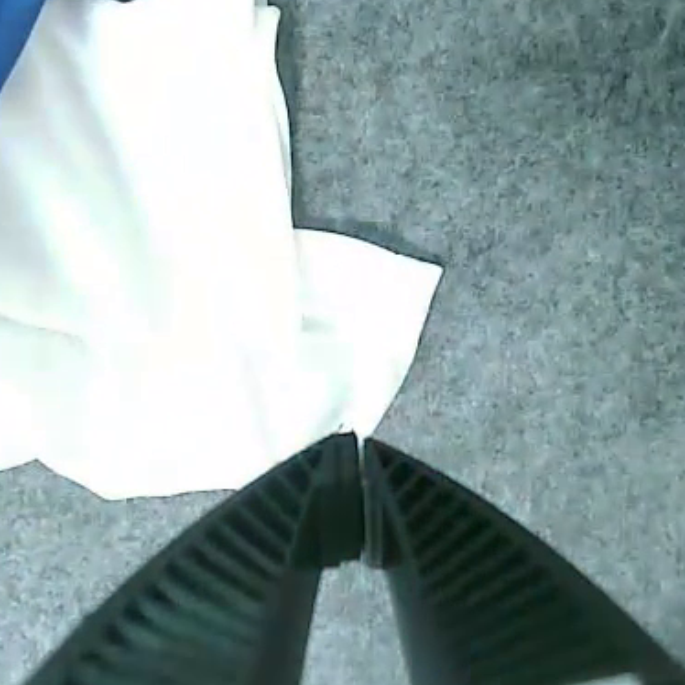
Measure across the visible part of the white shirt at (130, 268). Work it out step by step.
True size: about 13.3 cm
Edge pixels: (126, 1), (135, 496)
Size in the image = sqrt((135 - 126)^2 + (496 - 1)^2) = 495 px
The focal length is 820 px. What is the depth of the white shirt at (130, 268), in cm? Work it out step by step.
Distance = focal length * true size / size in the image = 820 * 13.3 / 495 = 22.0 cm
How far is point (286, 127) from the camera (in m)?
0.21
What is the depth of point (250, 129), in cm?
20.9
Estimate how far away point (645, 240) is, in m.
0.22
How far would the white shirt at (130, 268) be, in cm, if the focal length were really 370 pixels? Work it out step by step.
Distance = focal length * true size / size in the image = 370 * 13.3 / 495 = 9.9 cm
